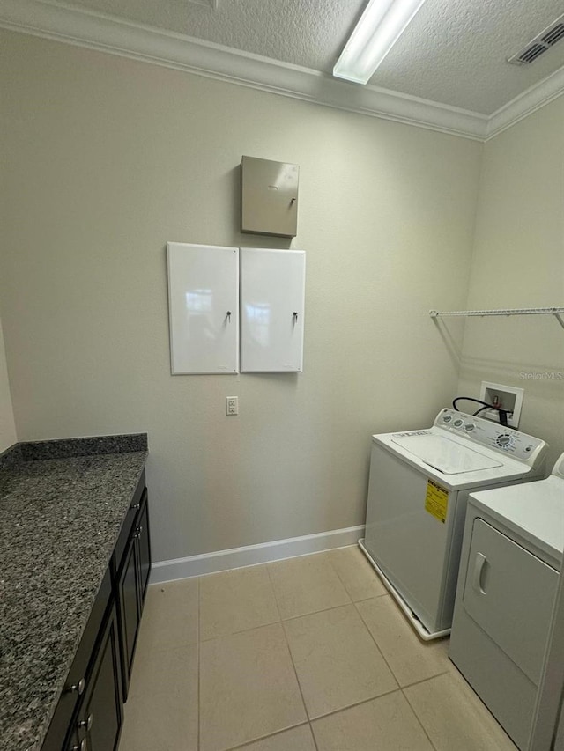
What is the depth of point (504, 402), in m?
1.858
